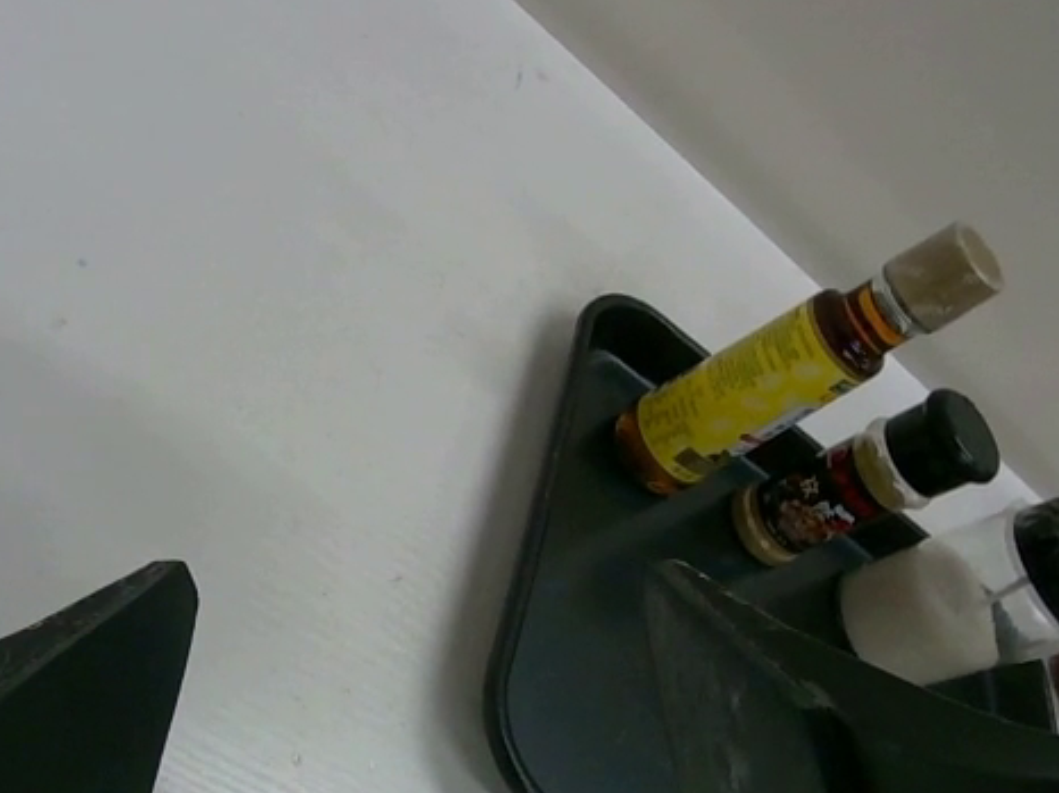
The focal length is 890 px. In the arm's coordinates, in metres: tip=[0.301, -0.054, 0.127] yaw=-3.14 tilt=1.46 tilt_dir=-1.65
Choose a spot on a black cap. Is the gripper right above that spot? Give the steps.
Black cap: pixel (941, 441)
Spot straight below the gripper: (168, 738)
Error right in the image ~ 0.241 m
Error up in the image ~ 0.126 m
Image right, in the arm's axes = (cos(yaw), sin(yaw)) = (cos(-3.14), sin(-3.14)) = (-1.000, -0.002)
Image up, in the arm's axes = (-sin(yaw), cos(yaw)) = (0.002, -1.000)
Move = error right * image right + error up * image up = 0.241 * (-1.000, -0.002) + 0.126 * (0.002, -1.000) = (-0.241, -0.126) m
Target = tip + move = (0.301, -0.054) + (-0.241, -0.126) = (0.060, -0.180) m
Distance to move = sqrt((-0.241)**2 + (-0.126)**2) = 0.272 m
Lined up (within 0.02 m)? 0.272 >= 0.02, so no
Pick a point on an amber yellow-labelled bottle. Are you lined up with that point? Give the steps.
Amber yellow-labelled bottle: pixel (801, 362)
Spot straight below the gripper: (168, 738)
Error right in the image ~ 0.172 m
Error up in the image ~ 0.139 m
Image right, in the arm's axes = (cos(yaw), sin(yaw)) = (cos(-3.14), sin(-3.14)) = (-1.000, -0.002)
Image up, in the arm's axes = (-sin(yaw), cos(yaw)) = (0.002, -1.000)
Move = error right * image right + error up * image up = 0.172 * (-1.000, -0.002) + 0.139 * (0.002, -1.000) = (-0.172, -0.139) m
Target = tip + move = (0.301, -0.054) + (-0.172, -0.139) = (0.129, -0.193) m
Distance to move = sqrt((-0.172)**2 + (-0.139)**2) = 0.221 m
Lined up (within 0.02 m)? 0.221 >= 0.02, so no
